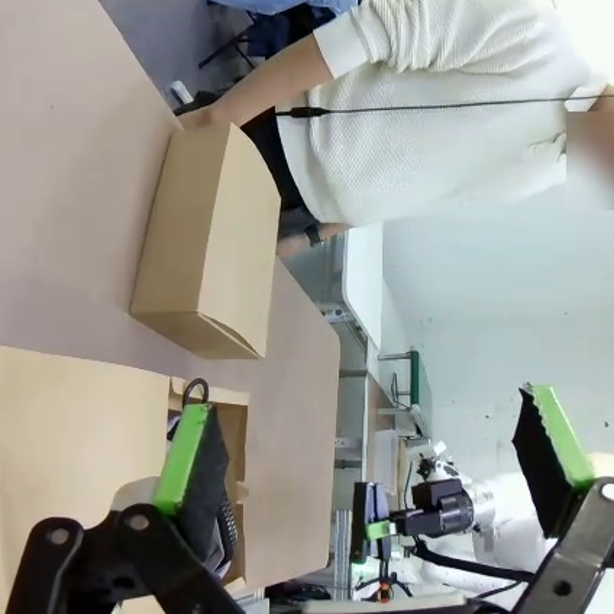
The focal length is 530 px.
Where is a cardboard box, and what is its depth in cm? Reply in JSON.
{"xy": [204, 280], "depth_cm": 52.4}
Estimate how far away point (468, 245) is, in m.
3.25
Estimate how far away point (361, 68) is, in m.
0.87
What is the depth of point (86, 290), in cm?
46.6
